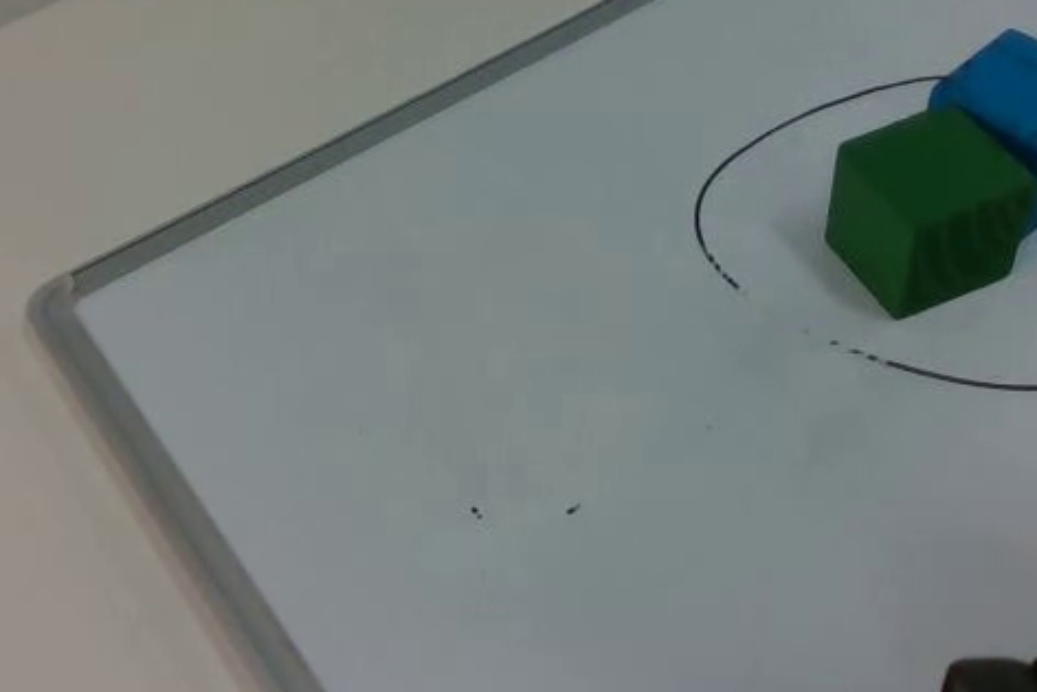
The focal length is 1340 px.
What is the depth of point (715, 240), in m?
0.54
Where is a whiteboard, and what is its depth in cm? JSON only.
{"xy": [607, 567], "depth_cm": 44.2}
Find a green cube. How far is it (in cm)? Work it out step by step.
Pixel: (928, 203)
Edges: (831, 246), (1026, 171)
Span in pixels = √((1026 − 831)² + (246 − 171)²) = 209 px
Real span ≈ 7.5 cm
Depth = focal length × real span ÷ span in pixels = 1340 × 7.5 ÷ 209 = 48.1 cm
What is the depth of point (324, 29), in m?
0.66
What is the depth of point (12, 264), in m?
0.57
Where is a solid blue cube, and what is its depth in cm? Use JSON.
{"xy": [1035, 95], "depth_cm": 49.2}
